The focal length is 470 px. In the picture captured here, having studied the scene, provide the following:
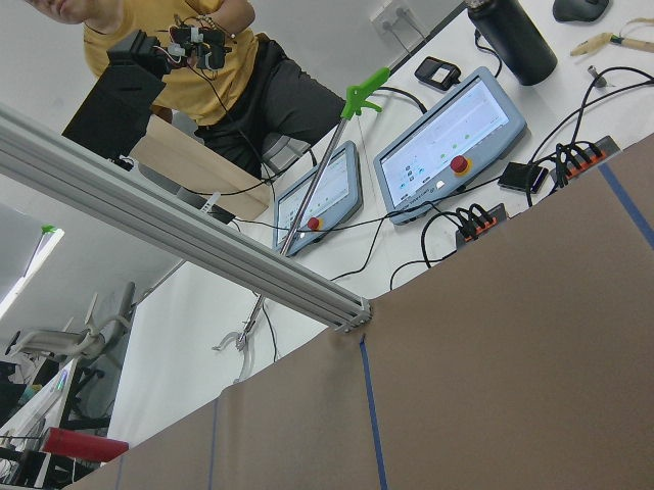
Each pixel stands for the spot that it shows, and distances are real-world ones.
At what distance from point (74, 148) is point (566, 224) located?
558 millimetres

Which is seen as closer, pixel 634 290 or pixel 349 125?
pixel 634 290

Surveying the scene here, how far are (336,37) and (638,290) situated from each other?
7.152 feet

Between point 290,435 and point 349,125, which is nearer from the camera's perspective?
point 290,435

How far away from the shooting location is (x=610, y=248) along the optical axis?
0.52 meters

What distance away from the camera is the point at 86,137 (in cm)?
118.4

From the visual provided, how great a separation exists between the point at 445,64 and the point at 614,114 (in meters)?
0.42

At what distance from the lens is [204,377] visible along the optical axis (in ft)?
4.05

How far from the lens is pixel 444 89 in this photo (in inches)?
40.05

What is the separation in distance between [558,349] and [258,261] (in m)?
0.37

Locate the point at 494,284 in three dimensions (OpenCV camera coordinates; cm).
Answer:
(21.2, 5.2, 60.3)

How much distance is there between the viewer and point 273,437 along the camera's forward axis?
0.78 metres

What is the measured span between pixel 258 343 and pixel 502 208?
0.65 m

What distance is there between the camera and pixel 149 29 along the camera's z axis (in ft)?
4.70

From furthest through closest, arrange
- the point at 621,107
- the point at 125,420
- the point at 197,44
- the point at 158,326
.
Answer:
1. the point at 158,326
2. the point at 125,420
3. the point at 197,44
4. the point at 621,107

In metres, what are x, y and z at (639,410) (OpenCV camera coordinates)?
(0.286, 0.154, 0.433)

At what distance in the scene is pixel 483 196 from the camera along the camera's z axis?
0.81 metres

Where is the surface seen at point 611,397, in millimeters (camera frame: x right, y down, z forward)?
(273, 149, 454)

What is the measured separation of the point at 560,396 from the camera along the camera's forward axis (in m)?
0.49

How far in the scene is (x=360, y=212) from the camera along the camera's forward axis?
105.5 cm

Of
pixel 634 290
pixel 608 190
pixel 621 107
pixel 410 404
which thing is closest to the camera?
pixel 634 290

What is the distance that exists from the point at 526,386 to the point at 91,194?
0.52 m

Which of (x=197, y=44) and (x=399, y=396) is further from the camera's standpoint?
(x=197, y=44)
